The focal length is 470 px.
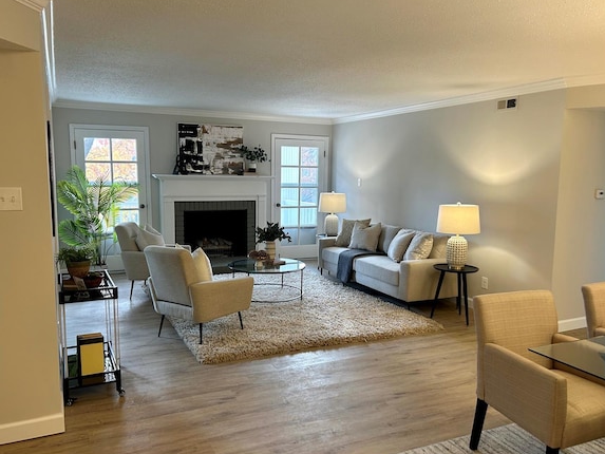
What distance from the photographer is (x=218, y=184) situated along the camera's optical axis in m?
7.09

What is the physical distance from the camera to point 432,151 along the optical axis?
5.74 m

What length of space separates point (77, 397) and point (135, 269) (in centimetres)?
228

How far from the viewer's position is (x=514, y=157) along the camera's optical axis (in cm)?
467

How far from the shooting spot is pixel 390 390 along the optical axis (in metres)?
3.24

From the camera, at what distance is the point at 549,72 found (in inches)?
154

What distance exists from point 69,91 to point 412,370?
467 centimetres

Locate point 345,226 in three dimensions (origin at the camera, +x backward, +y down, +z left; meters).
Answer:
(-6.56, -0.01, -0.61)

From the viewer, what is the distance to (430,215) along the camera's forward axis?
5.81 m

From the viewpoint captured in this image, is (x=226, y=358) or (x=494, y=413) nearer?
(x=494, y=413)

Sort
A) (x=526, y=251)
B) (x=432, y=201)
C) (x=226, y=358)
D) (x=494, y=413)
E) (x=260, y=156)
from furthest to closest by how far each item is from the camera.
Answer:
(x=260, y=156)
(x=432, y=201)
(x=526, y=251)
(x=226, y=358)
(x=494, y=413)

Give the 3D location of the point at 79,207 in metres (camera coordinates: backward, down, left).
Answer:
(-5.77, -0.24, 2.74)

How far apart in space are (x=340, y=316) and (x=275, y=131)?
3757mm

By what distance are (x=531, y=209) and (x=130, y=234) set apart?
4.21 m

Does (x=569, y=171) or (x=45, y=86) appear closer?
(x=45, y=86)

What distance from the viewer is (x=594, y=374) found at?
6.54 ft

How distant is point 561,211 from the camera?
4.31 metres

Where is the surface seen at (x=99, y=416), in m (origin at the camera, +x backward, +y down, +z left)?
(-2.82, 1.14, 1.22)

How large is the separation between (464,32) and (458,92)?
88.8 inches

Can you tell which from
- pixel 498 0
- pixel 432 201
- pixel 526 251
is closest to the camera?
pixel 498 0

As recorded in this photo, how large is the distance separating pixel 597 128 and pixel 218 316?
387cm

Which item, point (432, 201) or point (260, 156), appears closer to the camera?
point (432, 201)

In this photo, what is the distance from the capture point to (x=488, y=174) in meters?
4.97
